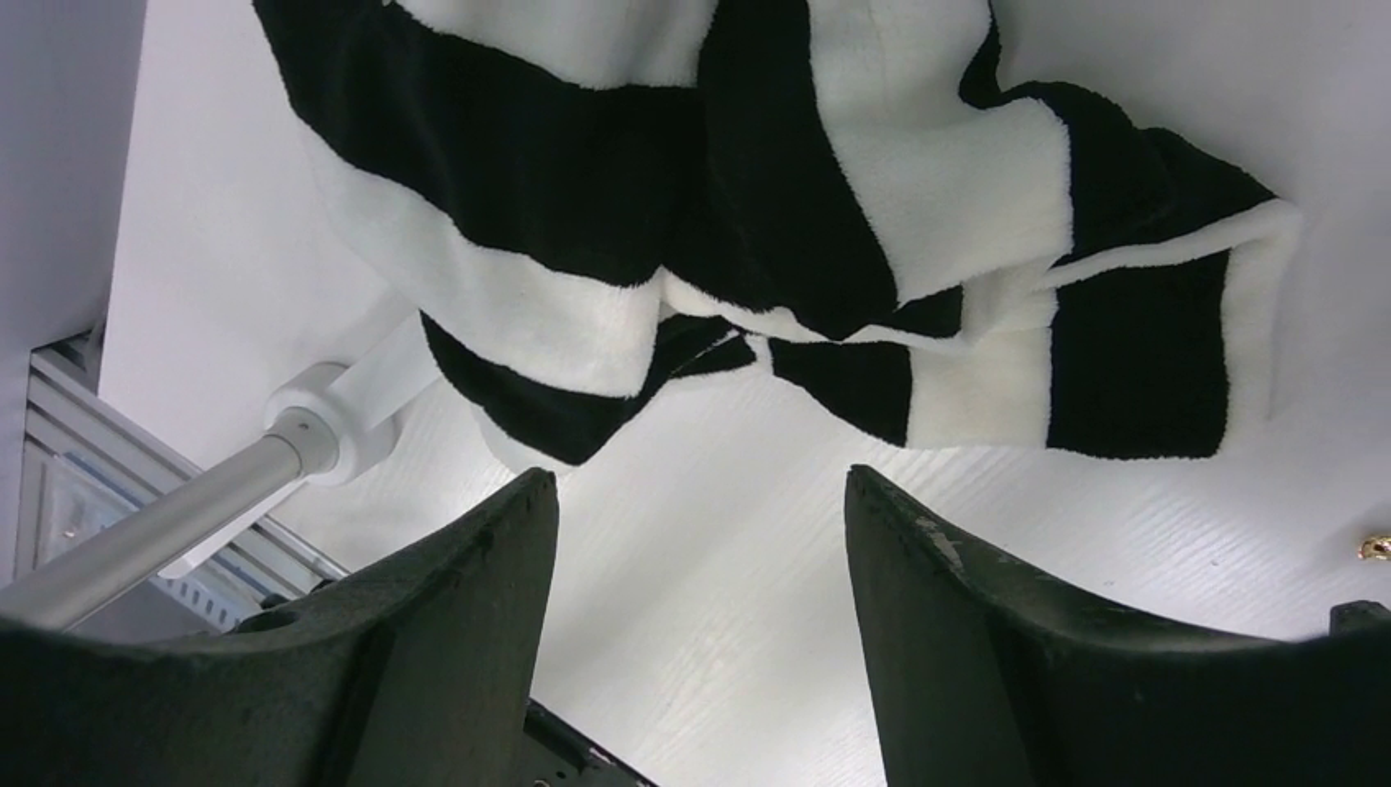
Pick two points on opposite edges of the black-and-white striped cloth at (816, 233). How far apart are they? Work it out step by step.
True span ≈ 29.3 cm
Edge pixels: (342, 233), (1296, 233)
Span in the image = 1296 − 342 = 954 px
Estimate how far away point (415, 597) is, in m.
0.082
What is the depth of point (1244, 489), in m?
0.264
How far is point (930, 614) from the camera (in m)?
0.091
